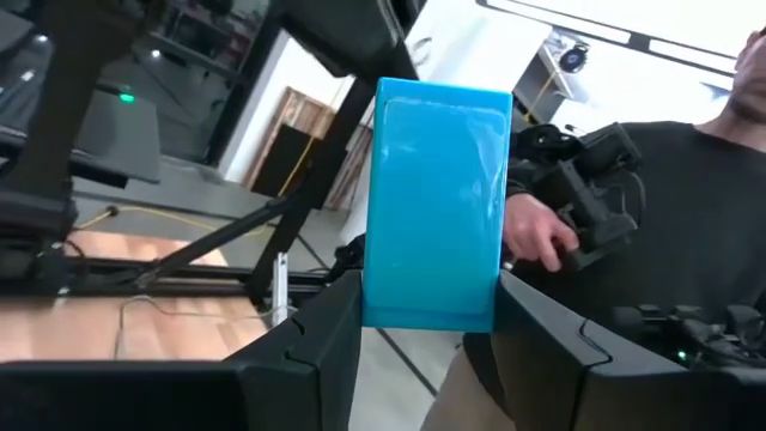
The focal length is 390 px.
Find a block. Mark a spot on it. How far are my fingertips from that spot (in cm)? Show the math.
Where the fingertips would meet: pixel (422, 287), depth ≈ 11.0 cm
Block: pixel (443, 123), depth ≈ 9.5 cm
Ahead = object depth - fingertip depth = 9.5 - 11.0 = -1.5 cm
Right of the fingertips ≈ 0.4 cm
Down from the fingertips ≈ -4.3 cm
Distance = √(ahead² + right² + down²) = √((-1.5)² + 0.4² + (-4.3)²) = 4.6 cm
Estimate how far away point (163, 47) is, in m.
3.120
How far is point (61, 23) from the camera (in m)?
0.364
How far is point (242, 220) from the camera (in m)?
0.665
